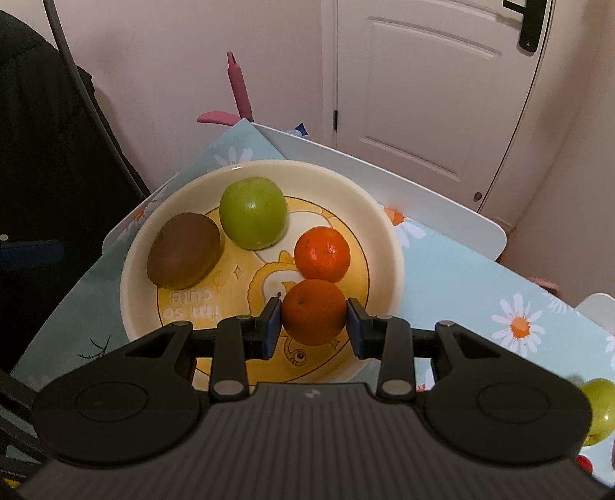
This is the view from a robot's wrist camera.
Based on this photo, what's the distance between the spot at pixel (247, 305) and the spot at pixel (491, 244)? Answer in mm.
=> Roughly 199 mm.
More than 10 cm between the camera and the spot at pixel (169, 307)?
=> Yes.
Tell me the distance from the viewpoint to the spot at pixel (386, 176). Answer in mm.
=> Roughly 230 mm.
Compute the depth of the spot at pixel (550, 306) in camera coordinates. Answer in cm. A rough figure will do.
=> Roughly 18 cm.
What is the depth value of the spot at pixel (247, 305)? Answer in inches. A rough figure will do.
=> Roughly 8 in.
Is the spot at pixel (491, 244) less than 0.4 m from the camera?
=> Yes.
